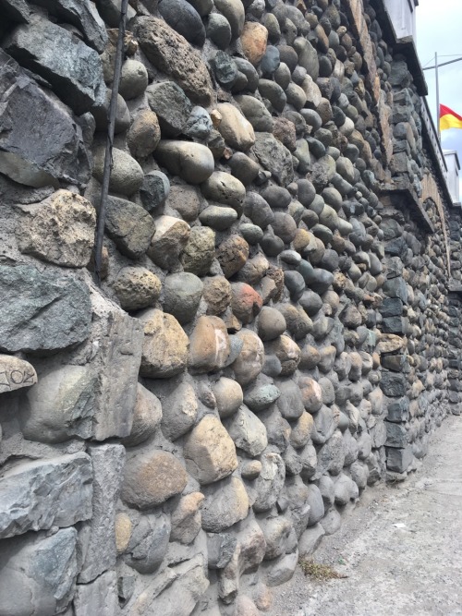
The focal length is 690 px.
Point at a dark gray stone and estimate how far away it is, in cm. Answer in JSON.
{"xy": [103, 511], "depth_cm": 180.0}
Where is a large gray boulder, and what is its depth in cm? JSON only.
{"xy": [59, 62], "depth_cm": 174.0}
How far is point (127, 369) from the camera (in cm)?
190.5
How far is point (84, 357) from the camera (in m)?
1.773
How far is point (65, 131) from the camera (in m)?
1.759
